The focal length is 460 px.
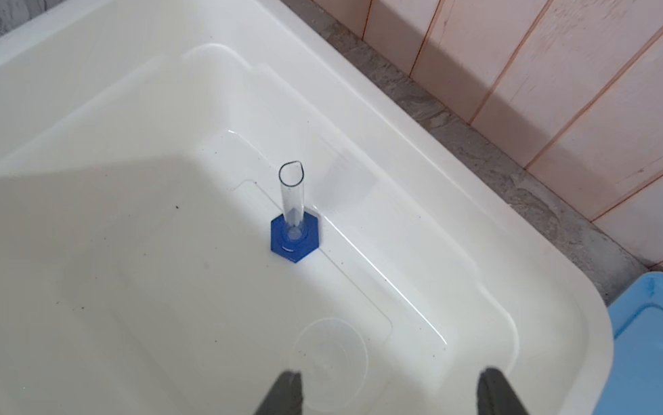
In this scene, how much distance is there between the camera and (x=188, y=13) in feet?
0.99

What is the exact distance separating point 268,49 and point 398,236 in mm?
154

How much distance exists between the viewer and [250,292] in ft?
1.27

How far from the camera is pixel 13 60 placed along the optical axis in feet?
0.81

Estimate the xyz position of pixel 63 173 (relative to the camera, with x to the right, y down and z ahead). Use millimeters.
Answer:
(-172, -24, 321)

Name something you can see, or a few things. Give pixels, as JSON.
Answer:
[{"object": "small blue-based clear cylinder", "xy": [292, 215]}]

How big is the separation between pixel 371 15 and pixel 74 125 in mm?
274

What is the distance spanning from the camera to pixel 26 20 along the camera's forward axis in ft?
1.50

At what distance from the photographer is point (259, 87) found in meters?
0.35

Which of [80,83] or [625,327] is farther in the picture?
[625,327]

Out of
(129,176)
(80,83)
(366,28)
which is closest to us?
(80,83)

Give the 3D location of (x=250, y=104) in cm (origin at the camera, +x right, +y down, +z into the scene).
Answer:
(-6.7, -8.3, 38.8)

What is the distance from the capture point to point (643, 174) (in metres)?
0.34

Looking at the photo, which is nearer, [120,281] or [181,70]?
[181,70]

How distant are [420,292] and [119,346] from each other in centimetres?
22.7

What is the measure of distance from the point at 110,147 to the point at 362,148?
0.579 feet

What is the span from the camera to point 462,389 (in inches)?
12.65

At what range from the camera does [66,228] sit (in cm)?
36.0
